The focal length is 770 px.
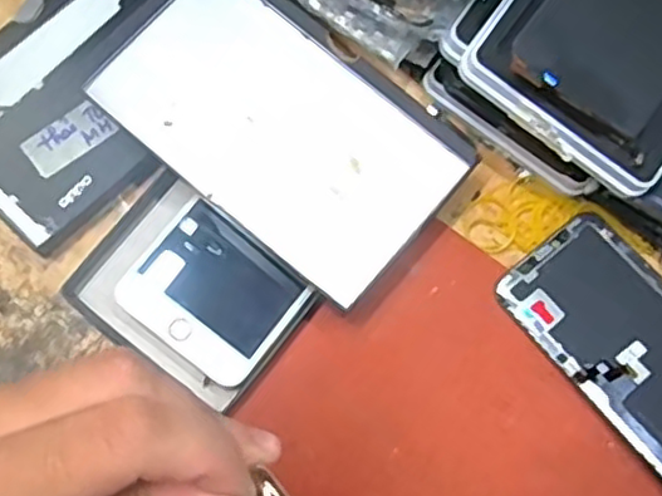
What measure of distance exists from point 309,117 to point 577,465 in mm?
209

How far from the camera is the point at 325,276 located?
0.358 m

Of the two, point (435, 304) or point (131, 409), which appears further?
point (435, 304)

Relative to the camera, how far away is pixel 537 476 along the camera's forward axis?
364 millimetres

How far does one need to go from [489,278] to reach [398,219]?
2.21 inches

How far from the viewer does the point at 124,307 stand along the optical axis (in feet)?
1.187

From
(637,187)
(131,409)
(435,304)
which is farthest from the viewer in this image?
(435,304)

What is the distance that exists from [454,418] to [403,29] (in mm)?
187

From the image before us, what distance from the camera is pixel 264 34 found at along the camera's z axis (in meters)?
0.398

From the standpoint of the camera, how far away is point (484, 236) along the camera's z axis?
0.395m

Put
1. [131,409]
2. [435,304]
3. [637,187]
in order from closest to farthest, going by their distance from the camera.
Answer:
[131,409] < [637,187] < [435,304]

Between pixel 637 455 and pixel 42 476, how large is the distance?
0.281m

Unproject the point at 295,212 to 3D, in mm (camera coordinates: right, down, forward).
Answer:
(-17, -17, 372)

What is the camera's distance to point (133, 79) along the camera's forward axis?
383mm

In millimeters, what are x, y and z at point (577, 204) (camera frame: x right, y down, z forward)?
(123, -22, 396)

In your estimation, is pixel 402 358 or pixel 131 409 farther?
pixel 402 358

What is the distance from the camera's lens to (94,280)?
1.201 feet

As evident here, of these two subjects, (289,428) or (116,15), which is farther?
(116,15)

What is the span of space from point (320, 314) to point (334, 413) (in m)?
0.047

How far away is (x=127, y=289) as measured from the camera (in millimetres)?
363

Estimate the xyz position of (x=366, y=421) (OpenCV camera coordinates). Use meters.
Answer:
(0.016, 0.081, 0.363)

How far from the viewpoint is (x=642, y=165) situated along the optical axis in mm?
340

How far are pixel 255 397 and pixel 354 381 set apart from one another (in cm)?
4.7
